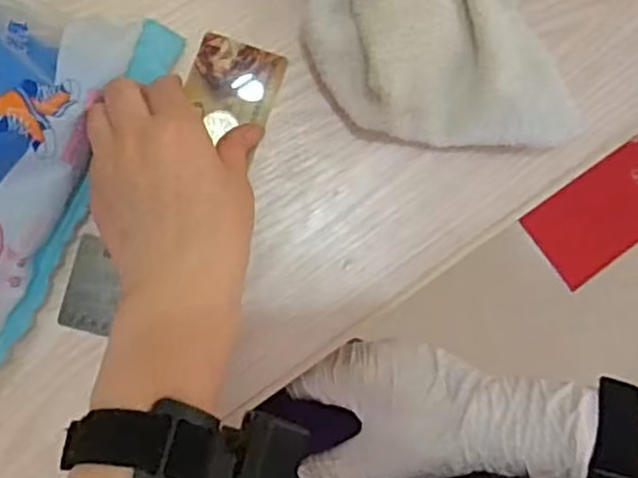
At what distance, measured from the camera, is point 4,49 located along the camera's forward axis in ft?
1.141

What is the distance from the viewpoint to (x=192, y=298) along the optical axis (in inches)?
12.55

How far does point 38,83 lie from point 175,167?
94mm

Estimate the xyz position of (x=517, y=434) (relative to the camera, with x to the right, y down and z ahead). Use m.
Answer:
(0.104, 0.102, 0.392)

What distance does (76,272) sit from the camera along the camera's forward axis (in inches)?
16.00

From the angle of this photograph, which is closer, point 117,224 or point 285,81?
point 117,224

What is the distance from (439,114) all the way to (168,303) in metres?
0.189

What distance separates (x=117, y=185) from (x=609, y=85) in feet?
0.986

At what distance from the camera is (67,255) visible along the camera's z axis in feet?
1.331

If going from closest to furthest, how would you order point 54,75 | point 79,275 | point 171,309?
point 171,309 → point 54,75 → point 79,275

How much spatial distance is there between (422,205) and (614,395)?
0.142 meters

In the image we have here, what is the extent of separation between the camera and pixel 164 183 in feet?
1.065

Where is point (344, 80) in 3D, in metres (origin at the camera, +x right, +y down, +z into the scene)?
(0.014, -0.090, 0.390)

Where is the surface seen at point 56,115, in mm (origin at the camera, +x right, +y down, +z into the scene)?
(-136, -64, 349)

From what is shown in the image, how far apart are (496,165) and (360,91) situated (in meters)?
0.100

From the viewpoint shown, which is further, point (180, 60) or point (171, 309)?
point (180, 60)

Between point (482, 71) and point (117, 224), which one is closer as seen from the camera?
point (117, 224)

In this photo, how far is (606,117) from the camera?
429 millimetres

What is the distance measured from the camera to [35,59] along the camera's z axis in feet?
1.168

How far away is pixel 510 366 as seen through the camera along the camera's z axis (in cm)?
132.5

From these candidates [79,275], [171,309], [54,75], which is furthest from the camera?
[79,275]

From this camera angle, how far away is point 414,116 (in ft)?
1.295

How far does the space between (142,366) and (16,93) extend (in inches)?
6.00
